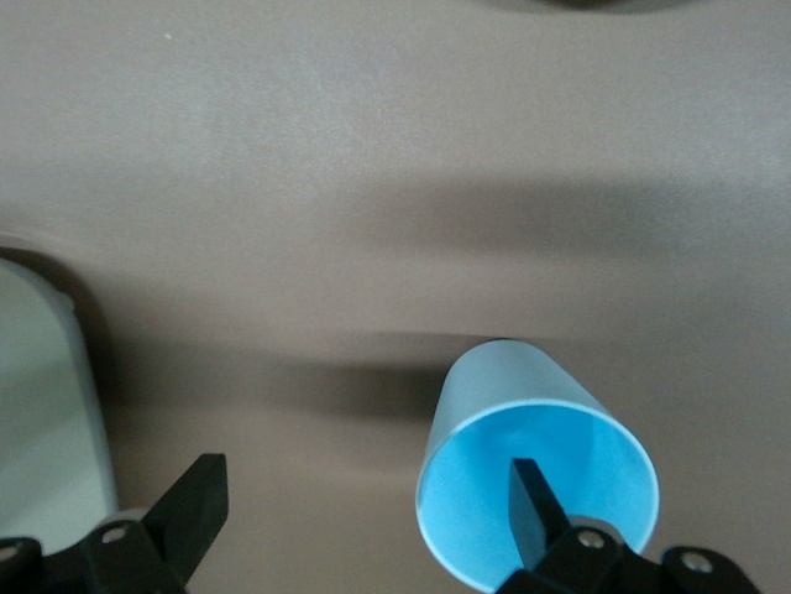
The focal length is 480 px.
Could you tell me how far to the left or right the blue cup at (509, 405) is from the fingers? right: 0.044 m
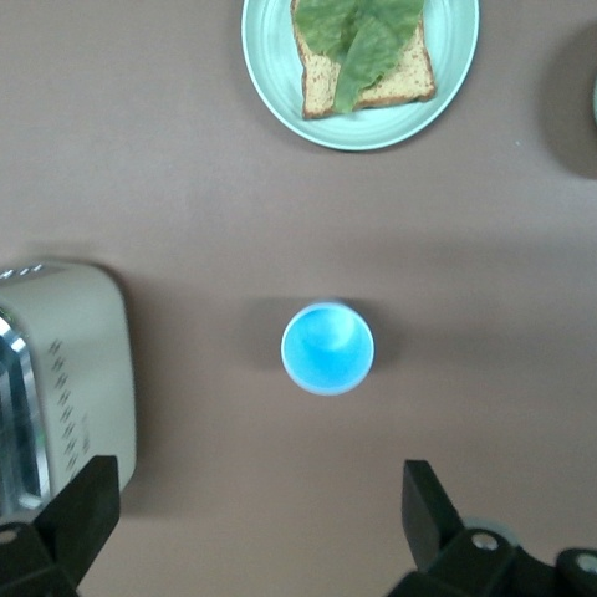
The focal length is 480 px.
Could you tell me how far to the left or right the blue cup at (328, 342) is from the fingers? right: 0.046 m
